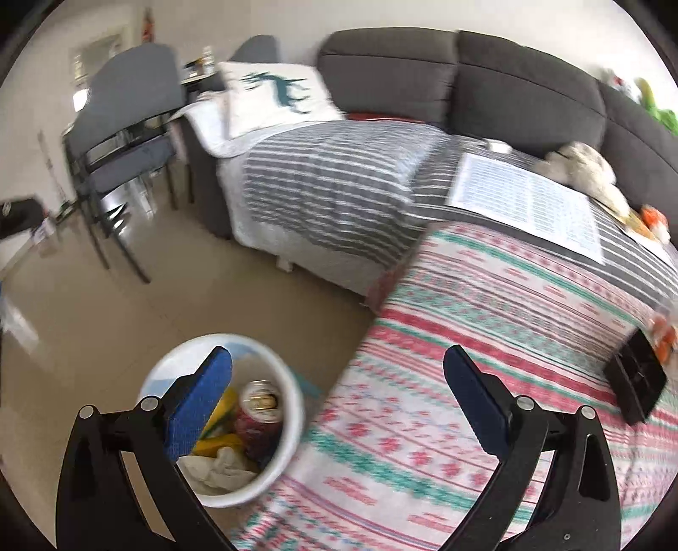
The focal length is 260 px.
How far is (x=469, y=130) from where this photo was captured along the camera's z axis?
67.9cm

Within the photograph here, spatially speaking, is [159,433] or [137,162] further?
[137,162]

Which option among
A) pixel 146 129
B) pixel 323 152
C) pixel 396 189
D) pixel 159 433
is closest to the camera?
pixel 159 433

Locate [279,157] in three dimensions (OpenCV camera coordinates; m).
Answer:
(-0.137, -0.273, 0.544)

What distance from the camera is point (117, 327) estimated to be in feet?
2.088

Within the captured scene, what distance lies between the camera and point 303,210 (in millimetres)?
569

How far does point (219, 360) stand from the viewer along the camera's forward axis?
0.094 meters

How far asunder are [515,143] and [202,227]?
1.240m

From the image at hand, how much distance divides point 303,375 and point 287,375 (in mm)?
342

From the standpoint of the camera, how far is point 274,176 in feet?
1.842

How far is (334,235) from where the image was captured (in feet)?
1.838

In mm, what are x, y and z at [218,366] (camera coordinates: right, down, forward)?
(-48, 36, 92)

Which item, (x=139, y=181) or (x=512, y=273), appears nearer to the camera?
(x=512, y=273)

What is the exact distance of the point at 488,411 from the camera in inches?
2.55

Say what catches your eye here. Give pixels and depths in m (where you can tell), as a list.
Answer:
- striped throw (330, 186): 0.502 m
- bin (292, 407): 0.207 m
- can (258, 413): 0.216 m
- printed paper (525, 203): 0.351 m
- plush toy (584, 169)

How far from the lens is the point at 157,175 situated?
5.581 ft

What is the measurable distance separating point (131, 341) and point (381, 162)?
0.850 meters

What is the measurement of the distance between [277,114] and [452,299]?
705 millimetres
